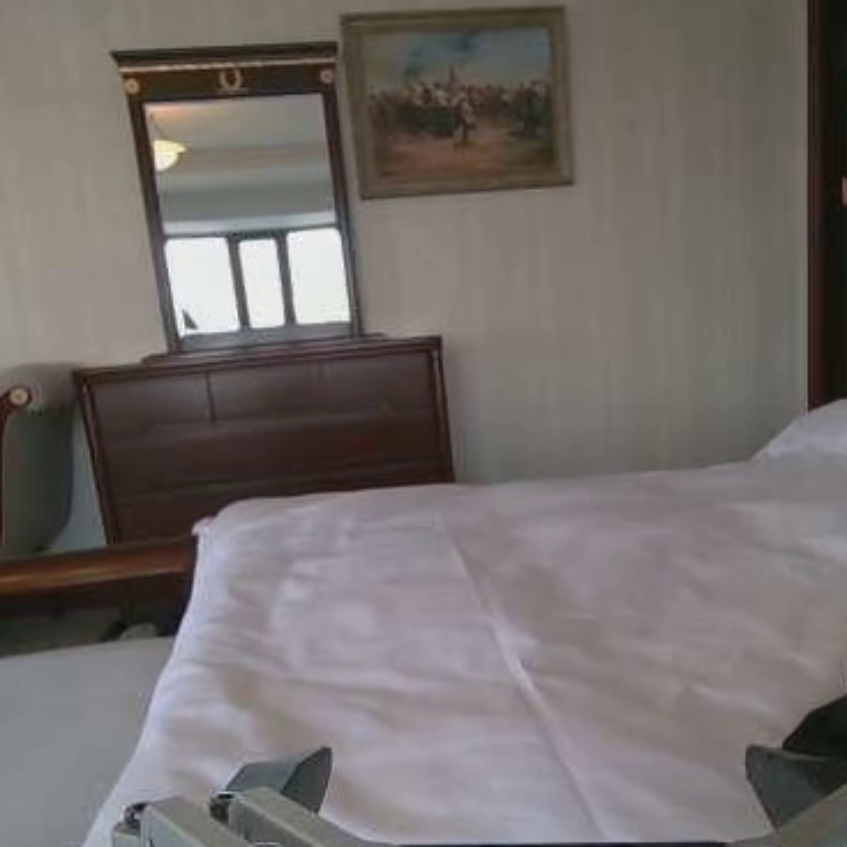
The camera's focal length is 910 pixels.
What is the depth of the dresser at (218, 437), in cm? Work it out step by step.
True size ~ 112.2 cm
Edges: (94, 459), (444, 400)
Size in pixels = sqrt((444 - 94)**2 + (459 - 400)**2) = 355 px
Distance = focal length * true size / size in pixels = 910 * 112.2 / 355 = 287.6 cm
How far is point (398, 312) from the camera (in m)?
3.38
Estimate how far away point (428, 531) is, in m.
1.19
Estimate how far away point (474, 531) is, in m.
1.17
